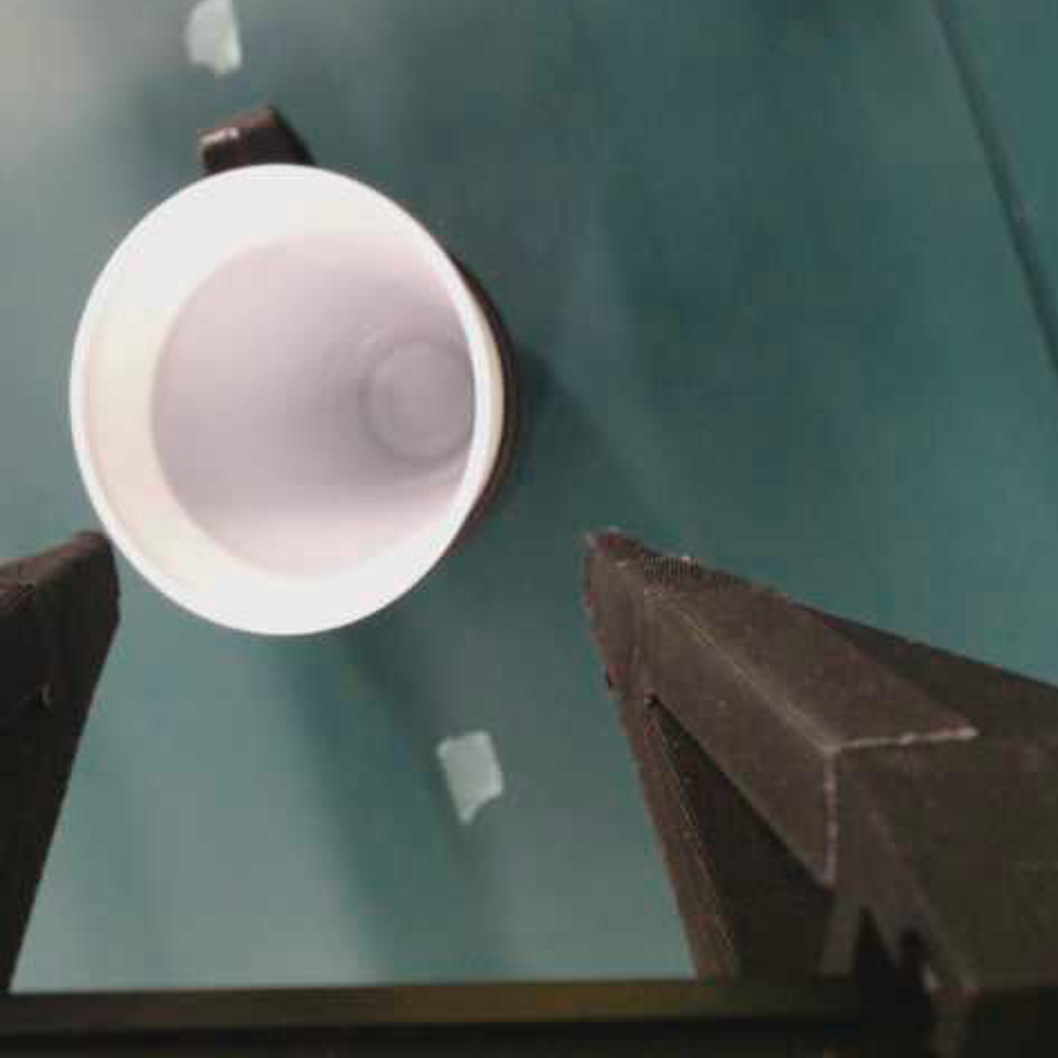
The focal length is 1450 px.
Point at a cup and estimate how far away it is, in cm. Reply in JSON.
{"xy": [285, 399], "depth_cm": 30.5}
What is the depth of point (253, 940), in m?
0.34
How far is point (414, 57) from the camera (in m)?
0.33
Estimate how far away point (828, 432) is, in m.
0.32
